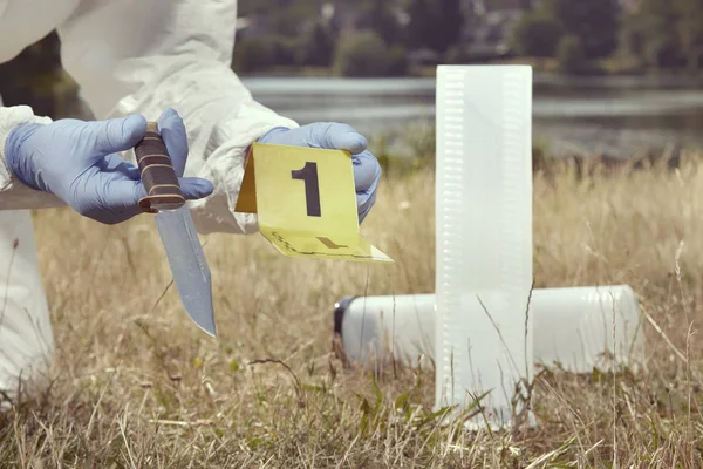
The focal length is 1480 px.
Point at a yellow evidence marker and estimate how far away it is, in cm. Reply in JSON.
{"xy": [305, 202], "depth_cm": 136.9}
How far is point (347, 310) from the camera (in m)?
2.106
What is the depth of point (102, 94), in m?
1.848
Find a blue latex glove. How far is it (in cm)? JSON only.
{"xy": [96, 163], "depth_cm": 142.2}
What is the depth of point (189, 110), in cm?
172.6
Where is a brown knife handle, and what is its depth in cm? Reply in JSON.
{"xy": [157, 172], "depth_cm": 134.3}
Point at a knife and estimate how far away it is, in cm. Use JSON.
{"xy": [175, 228], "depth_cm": 134.3}
